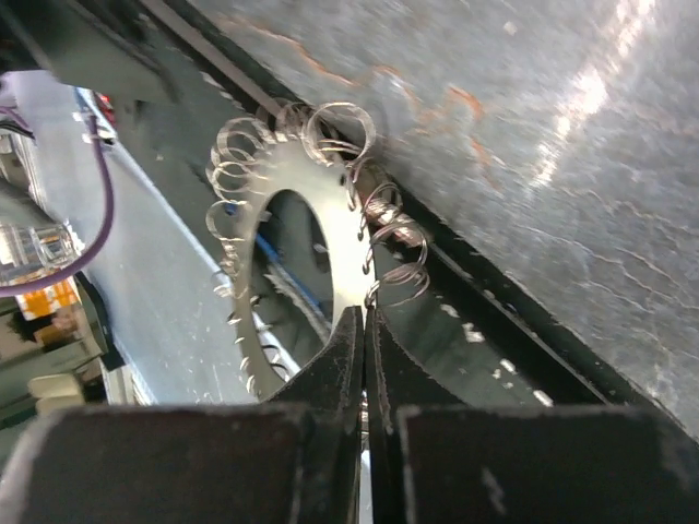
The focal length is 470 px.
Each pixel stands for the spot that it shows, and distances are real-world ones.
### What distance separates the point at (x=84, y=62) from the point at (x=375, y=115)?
0.119 m

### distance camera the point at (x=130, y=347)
0.607 m

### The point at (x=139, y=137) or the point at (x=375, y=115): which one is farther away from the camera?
The point at (x=139, y=137)

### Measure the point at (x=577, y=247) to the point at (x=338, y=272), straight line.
0.105 m

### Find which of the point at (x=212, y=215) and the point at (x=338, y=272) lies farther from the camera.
The point at (x=212, y=215)

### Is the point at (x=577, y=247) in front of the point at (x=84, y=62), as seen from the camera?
Yep

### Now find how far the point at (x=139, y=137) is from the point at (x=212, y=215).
0.099 m

